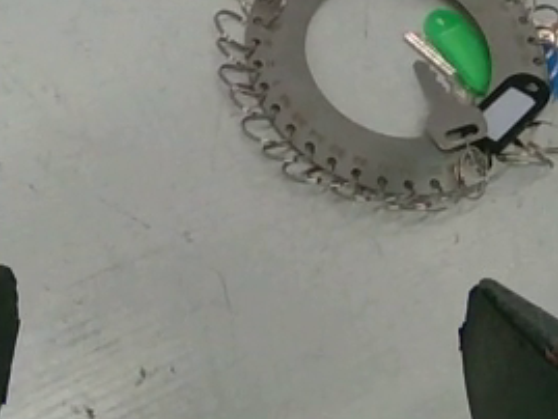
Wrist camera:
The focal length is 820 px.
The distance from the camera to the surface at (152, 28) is 0.358 m.
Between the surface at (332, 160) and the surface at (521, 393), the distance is 0.239 m.
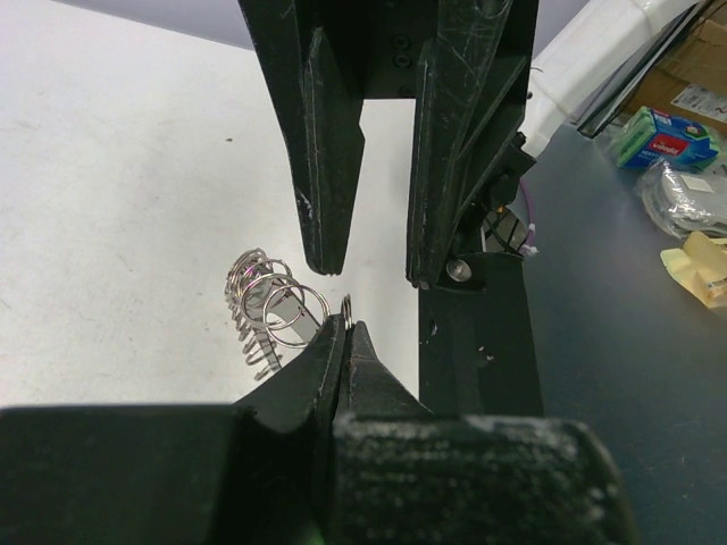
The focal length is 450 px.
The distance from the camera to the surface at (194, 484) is 0.031 m.
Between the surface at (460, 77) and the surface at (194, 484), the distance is 0.107 m.
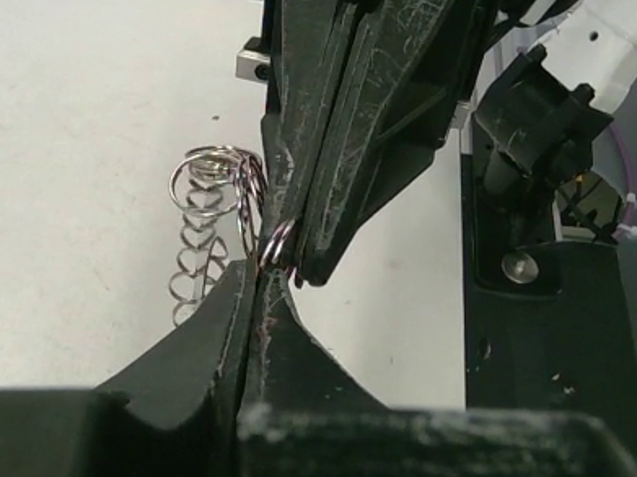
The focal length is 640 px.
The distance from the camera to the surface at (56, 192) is 0.563 m.
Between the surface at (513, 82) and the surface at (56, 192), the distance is 0.398 m.
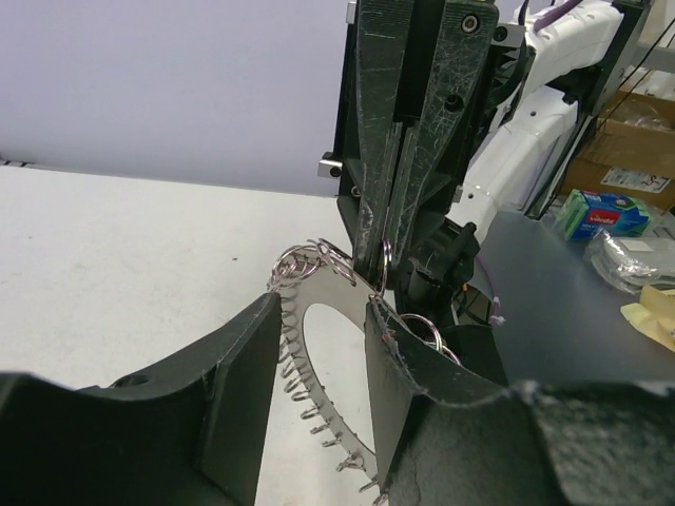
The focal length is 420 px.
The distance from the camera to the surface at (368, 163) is 0.162 m.
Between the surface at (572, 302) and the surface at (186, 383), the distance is 0.696 m.
